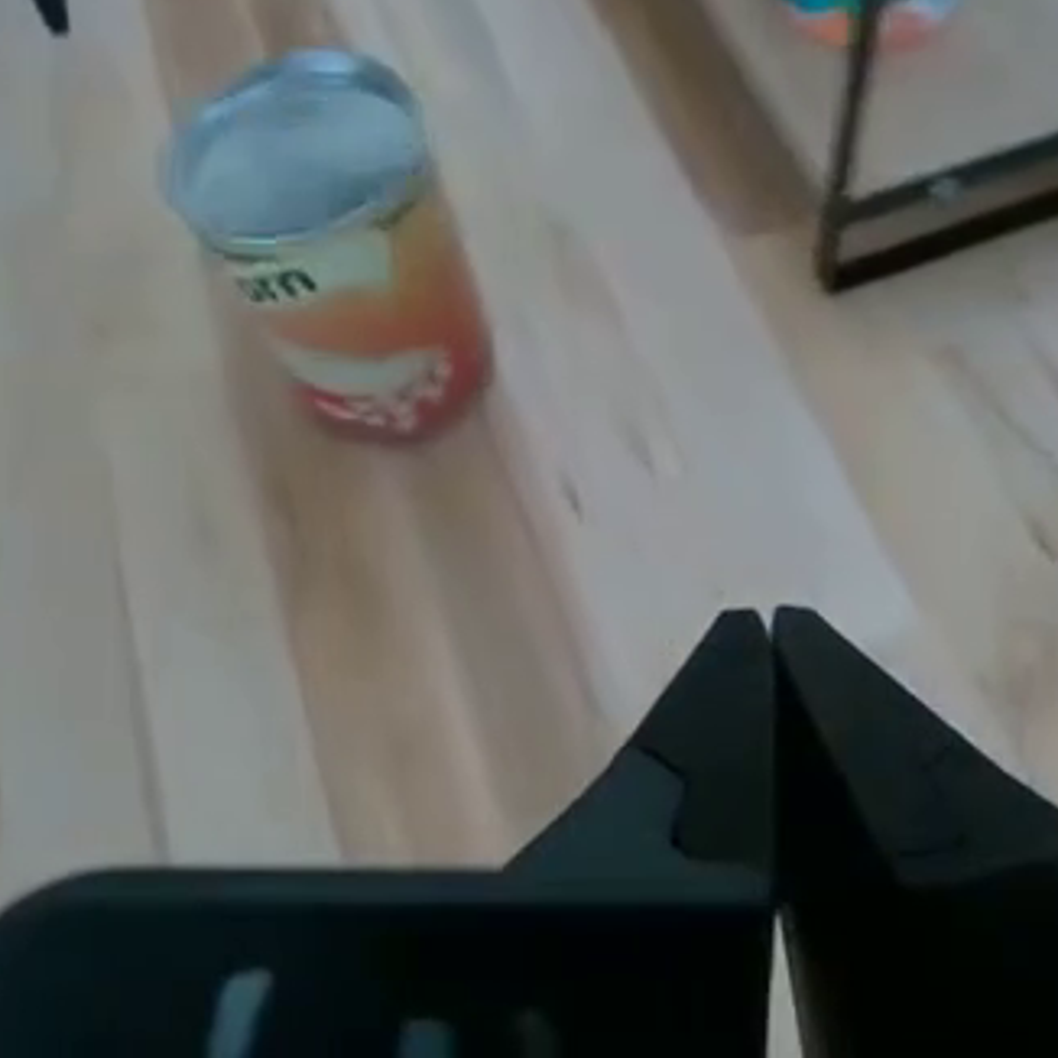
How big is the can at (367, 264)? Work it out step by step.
True size ~ 11.4 cm
Edges: (244, 79), (466, 411)
Apparent size = sqrt((466 - 244)**2 + (411 - 79)**2) = 399 px
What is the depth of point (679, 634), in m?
0.308
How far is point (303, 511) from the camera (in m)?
0.331
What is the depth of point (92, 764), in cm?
29.6
